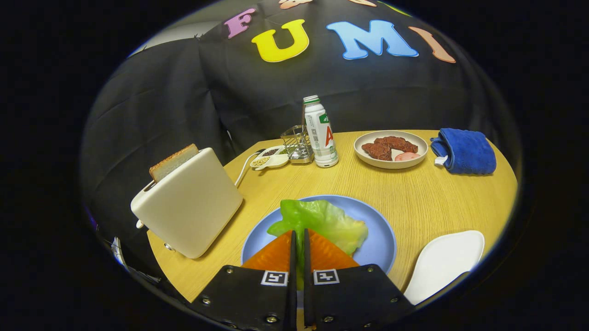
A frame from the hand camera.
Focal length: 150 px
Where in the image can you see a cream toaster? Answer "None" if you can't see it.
x=193, y=207

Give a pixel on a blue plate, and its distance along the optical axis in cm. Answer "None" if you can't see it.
x=379, y=234, 16 centimetres

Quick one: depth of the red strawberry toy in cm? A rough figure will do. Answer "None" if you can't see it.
None

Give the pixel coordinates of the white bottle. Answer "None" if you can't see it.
x=320, y=133

